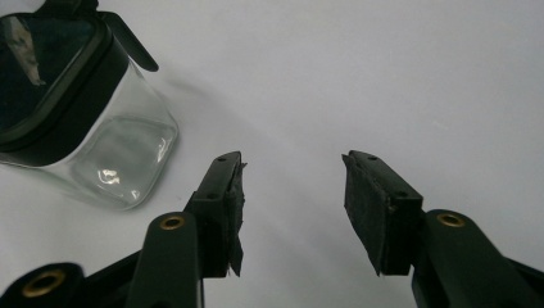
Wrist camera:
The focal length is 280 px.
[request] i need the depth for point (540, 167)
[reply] 15.7cm
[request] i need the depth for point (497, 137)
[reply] 16.8cm
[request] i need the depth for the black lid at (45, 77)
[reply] 11.6cm
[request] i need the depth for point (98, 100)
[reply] 12.7cm
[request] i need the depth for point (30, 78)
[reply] 11.6cm
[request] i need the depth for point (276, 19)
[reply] 24.7cm
